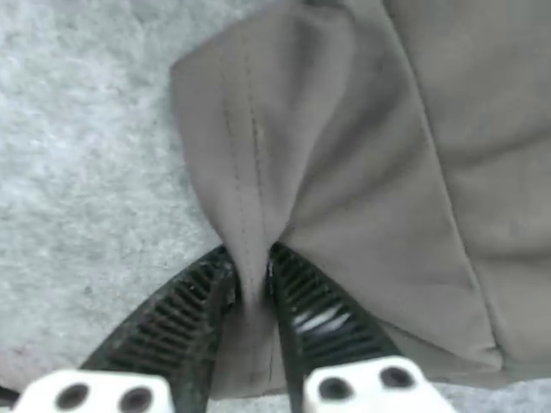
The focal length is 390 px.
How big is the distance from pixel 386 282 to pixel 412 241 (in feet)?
0.052

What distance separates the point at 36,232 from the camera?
0.373ft

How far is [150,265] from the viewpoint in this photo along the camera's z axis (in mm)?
120

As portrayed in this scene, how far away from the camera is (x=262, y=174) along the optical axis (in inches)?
4.29

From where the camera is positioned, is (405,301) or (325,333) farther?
(405,301)

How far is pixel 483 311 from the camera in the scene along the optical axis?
0.130 metres

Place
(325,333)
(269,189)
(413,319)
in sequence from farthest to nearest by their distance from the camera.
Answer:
(413,319) → (269,189) → (325,333)

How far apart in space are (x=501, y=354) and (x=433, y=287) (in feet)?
0.127

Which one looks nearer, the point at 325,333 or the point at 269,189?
the point at 325,333

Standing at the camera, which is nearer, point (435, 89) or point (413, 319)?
point (435, 89)

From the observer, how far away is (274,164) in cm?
10.9

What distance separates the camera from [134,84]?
0.099 meters

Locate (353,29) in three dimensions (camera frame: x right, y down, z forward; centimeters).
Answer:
(2.1, -4.3, 9.9)

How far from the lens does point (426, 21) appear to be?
99 millimetres

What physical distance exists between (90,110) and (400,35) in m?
0.082

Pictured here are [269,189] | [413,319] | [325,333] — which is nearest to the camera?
[325,333]

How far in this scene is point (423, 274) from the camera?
0.125 meters

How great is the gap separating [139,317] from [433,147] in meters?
0.091

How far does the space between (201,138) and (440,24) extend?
6.8 centimetres

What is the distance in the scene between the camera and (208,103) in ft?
0.335

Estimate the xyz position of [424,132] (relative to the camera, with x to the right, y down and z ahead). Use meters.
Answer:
(0.043, -0.019, 0.110)

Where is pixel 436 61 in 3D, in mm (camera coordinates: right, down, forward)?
(44, -37, 103)

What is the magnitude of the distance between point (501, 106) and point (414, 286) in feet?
0.195
